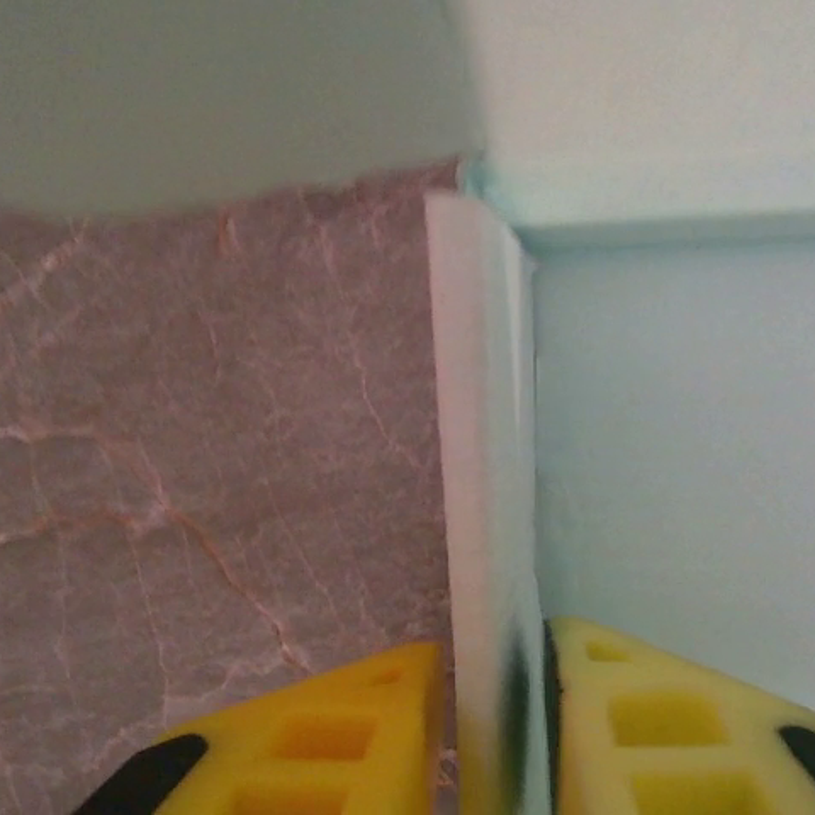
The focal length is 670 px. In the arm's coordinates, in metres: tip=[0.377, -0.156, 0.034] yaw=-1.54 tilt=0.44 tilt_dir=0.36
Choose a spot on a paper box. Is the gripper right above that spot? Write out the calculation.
Paper box: at (763, 476)
Going straight down, the gripper lands at: (490, 656)
Error right in the picture ≈ 0.041 m
Error up in the picture ≈ 0.023 m
Picture right, in the arm's axes = (cos(yaw), sin(yaw)) = (cos(-1.54), sin(-1.54)) = (0.031, -1.000)
Picture up, in the arm's axes = (-sin(yaw), cos(yaw)) = (1.000, 0.031)
Move = error right * picture right + error up * picture up = 0.041 * (0.031, -1.000) + 0.023 * (1.000, 0.031) = (0.024, -0.040) m
Goal = tip + move = (0.377, -0.156) + (0.024, -0.040) = (0.401, -0.196) m
Distance to move = sqrt(0.024^2 + (-0.040)^2) = 0.047 m
Lined up (within 0.02 m)? 0.047 >= 0.02, so no
